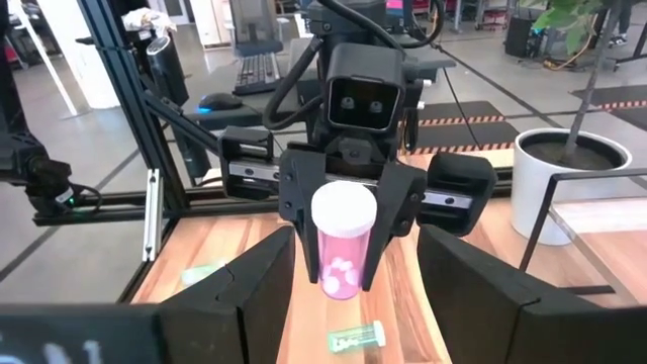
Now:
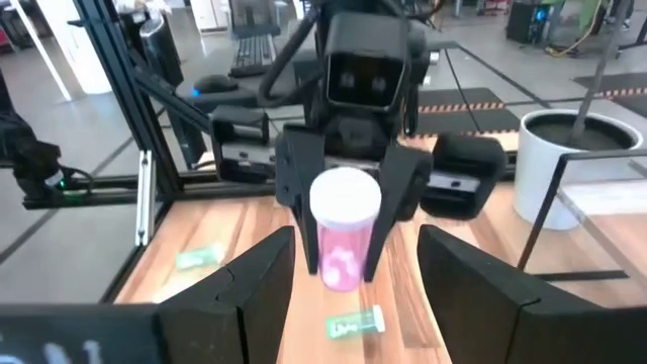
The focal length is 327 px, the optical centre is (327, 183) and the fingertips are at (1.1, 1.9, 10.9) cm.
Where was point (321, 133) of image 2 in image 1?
[323, 152]
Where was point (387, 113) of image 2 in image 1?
[384, 134]
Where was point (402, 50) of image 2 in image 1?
[397, 76]
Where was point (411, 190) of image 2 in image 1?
[408, 206]
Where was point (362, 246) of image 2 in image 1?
[360, 255]
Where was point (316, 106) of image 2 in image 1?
[318, 127]
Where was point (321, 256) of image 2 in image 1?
[322, 266]
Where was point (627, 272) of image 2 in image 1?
[613, 287]
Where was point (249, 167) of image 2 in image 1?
[254, 183]
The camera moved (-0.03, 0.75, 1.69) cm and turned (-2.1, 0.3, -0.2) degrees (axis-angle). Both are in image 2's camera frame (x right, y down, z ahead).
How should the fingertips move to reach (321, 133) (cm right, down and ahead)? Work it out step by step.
In image 1: (323, 152)
Lens distortion: small
Without the rotation = (323, 152) rotated by (2.1, -0.3, 0.2) degrees = (321, 140)
Disparity in y = 140 - 133 = 7 px, too small to triangulate
Depth ~ 19.4 cm
Right of the camera = (x - centre x) * depth / focal length = (321 - 327) * 19.4 / 327 = -0.4 cm
Down from the camera = (y - centre y) * depth / focal length = (133 - 183) * 19.4 / 327 = -3.0 cm
From the fingertips = (right, down, depth) - fingertips = (-0.4, -3.0, 19.4) - (1.1, 1.9, 10.9) = (-1.5, -4.9, 8.5) cm
If I closed now, would that point be between the fingertips? no
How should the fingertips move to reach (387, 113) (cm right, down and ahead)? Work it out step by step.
In image 1: (384, 134)
Lens distortion: small
Without the rotation = (384, 134) rotated by (2.1, -0.3, 0.2) degrees = (383, 122)
Disparity in y = 122 - 113 = 9 px, too small to triangulate
Depth ~ 20.8 cm
Right of the camera = (x - centre x) * depth / focal length = (387 - 327) * 20.8 / 327 = 3.8 cm
Down from the camera = (y - centre y) * depth / focal length = (113 - 183) * 20.8 / 327 = -4.5 cm
From the fingertips = (right, down, depth) - fingertips = (3.8, -4.5, 20.8) - (1.1, 1.9, 10.9) = (2.7, -6.4, 9.9) cm
If I closed now, would that point be between the fingertips? no
